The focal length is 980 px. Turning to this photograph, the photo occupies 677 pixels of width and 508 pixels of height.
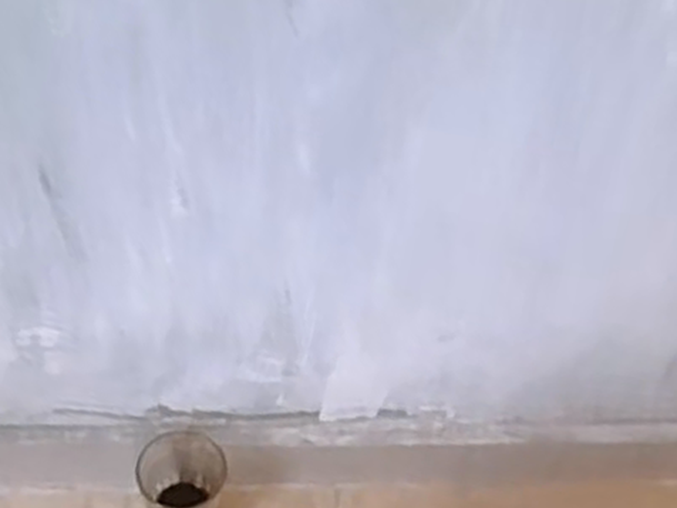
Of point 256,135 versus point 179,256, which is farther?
point 179,256

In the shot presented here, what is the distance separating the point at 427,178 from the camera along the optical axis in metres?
0.568

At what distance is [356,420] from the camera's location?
75.7cm

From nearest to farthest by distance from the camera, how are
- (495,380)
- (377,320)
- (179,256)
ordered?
1. (179,256)
2. (377,320)
3. (495,380)

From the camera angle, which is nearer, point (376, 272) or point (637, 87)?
point (637, 87)

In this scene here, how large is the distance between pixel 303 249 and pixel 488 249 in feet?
0.379

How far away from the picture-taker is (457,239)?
61.1 centimetres

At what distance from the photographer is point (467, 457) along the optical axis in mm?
807

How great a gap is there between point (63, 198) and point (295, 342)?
0.196 meters

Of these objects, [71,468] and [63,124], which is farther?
[71,468]

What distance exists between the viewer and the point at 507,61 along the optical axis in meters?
0.512

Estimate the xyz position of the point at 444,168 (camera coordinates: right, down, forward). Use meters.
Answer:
(0.059, -0.047, 0.563)

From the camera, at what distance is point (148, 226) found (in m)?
0.574

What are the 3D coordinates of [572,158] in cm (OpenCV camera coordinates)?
(13.0, -5.2, 57.0)

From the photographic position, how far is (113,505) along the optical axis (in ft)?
2.496

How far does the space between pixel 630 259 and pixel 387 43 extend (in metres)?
0.239

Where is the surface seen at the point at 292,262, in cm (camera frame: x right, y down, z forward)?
(-2.9, 0.6, 61.4)

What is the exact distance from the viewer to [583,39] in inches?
19.89

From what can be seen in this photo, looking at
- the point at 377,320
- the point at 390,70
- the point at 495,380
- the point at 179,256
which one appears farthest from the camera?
the point at 495,380

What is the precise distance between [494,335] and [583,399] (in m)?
0.122

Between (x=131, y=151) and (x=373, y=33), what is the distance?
145 mm

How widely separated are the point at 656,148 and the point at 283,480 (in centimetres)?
39.6

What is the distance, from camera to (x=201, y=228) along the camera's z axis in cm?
58.1
